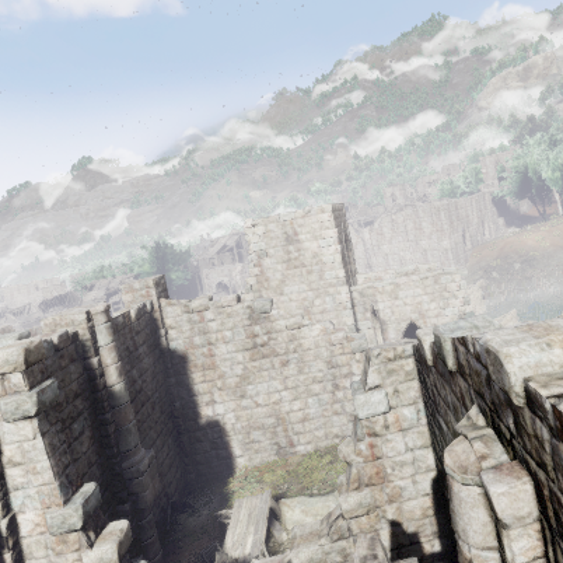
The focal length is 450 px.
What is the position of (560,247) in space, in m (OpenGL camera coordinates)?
(29.76, 3.55, -44.26)

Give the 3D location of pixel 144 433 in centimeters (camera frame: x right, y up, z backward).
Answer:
(-453, -510, -1680)

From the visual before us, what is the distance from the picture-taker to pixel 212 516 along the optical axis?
17112 mm

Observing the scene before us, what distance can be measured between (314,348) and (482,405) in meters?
14.0

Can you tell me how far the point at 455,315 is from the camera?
22.7 m

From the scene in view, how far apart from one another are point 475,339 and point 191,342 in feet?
51.8

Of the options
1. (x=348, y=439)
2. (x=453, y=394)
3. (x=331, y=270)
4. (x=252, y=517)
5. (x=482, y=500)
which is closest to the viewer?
(x=482, y=500)

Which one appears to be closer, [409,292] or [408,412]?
[408,412]

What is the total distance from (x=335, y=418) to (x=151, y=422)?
23.0ft

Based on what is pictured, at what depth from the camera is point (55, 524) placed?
10141 millimetres

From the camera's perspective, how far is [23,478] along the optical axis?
10.1 metres

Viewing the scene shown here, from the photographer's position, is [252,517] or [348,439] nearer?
[348,439]

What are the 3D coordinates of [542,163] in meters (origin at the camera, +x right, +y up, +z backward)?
(33.01, 14.81, -51.64)

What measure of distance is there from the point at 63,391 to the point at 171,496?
7.35 meters

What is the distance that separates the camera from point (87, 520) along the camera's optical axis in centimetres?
1027

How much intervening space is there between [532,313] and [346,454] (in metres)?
32.2

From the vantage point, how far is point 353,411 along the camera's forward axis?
62.1 feet

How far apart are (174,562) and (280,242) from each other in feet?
44.1

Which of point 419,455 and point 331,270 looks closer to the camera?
point 419,455

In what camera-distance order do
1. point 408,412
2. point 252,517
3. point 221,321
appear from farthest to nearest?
point 221,321
point 252,517
point 408,412

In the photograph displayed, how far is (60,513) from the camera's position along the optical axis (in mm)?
10093

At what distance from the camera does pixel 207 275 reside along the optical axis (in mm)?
73273

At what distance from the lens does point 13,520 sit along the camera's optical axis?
33.4 ft
